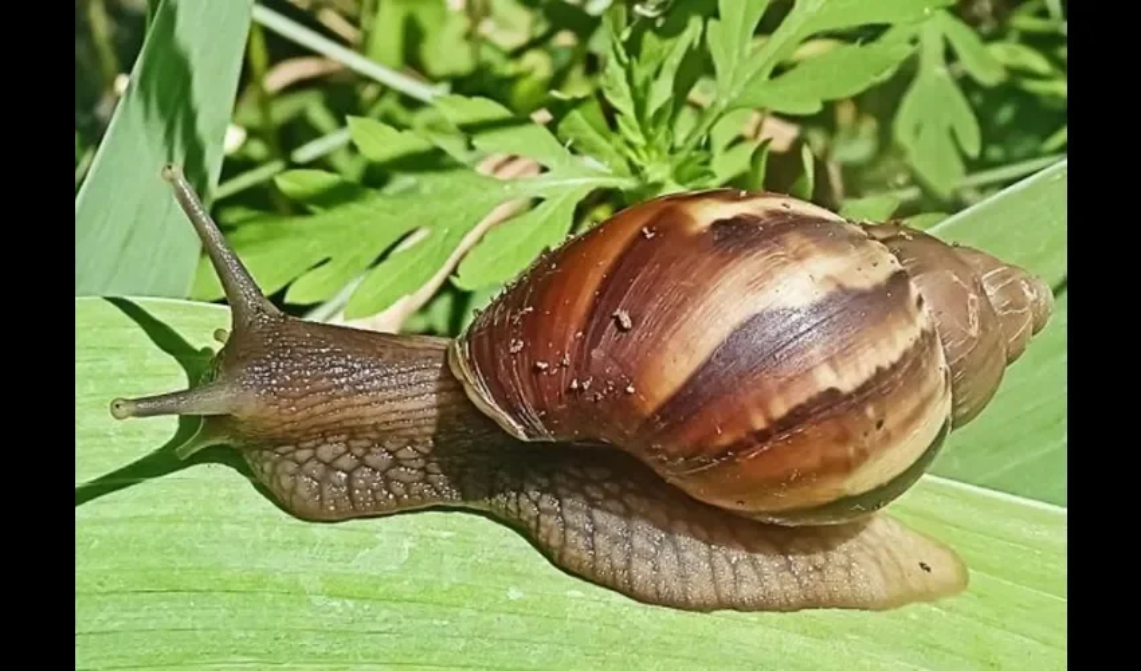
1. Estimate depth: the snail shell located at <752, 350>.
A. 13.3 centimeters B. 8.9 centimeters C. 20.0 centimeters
C. 20.0 centimeters
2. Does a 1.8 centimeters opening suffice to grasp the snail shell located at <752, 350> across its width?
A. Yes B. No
B. No
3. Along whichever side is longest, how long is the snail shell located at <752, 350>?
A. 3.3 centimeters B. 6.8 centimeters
B. 6.8 centimeters
